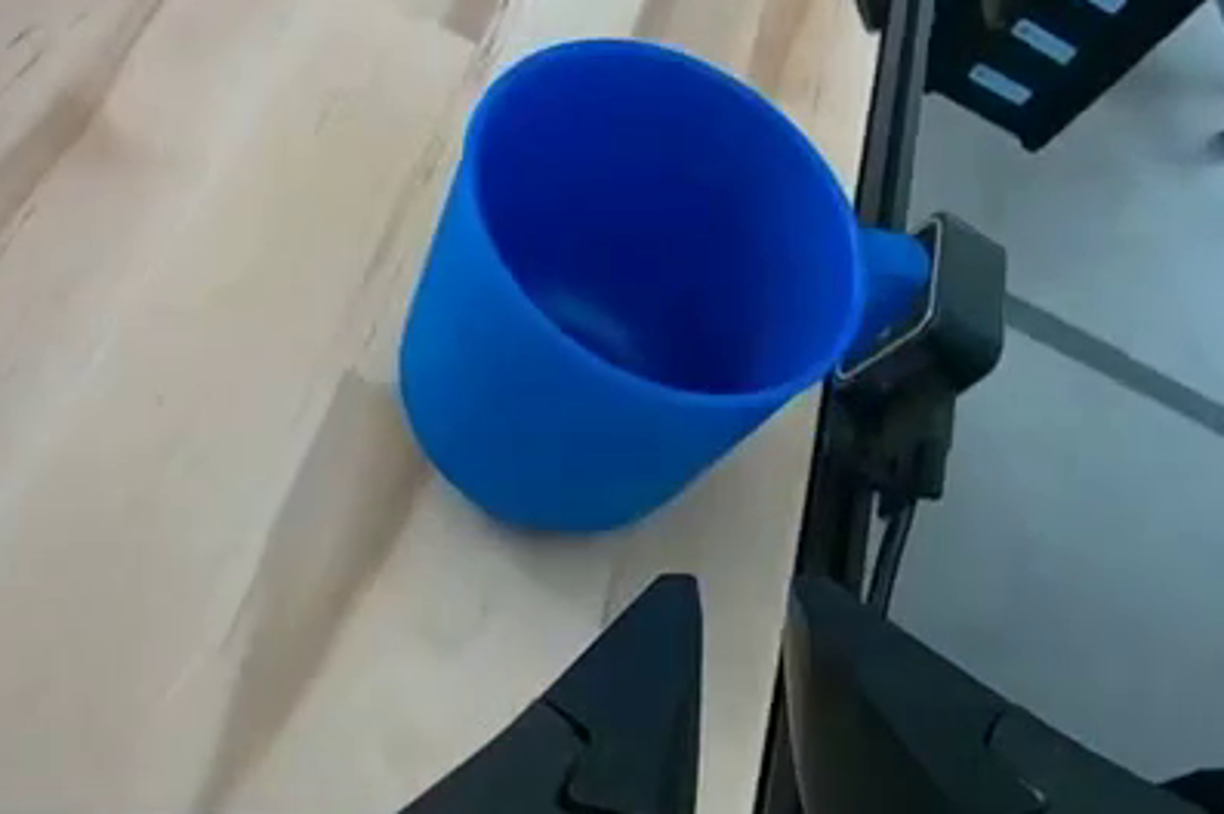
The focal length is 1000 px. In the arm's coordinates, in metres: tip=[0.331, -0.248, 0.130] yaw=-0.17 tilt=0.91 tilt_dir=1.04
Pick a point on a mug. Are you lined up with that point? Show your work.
Mug: at (612, 291)
Spot straight below the gripper: (458, 803)
Gap right in the image ≈ 0.025 m
Gap up in the image ≈ 0.134 m
Image right, in the arm's axes = (cos(yaw), sin(yaw)) = (cos(-0.17), sin(-0.17)) = (0.986, -0.169)
Image up, in the arm's axes = (-sin(yaw), cos(yaw)) = (0.169, 0.986)
Move = gap right · image right + gap up · image up = 0.025 · (0.986, -0.169) + 0.134 · (0.169, 0.986) = (0.047, 0.128) m
New position = tip + move = (0.331, -0.248) + (0.047, 0.128) = (0.378, -0.120) m
Length of the move = √(0.047² + 0.128²) = 0.136 m
Lined up (within 0.02 m)? 0.136 ≥ 0.02, so no
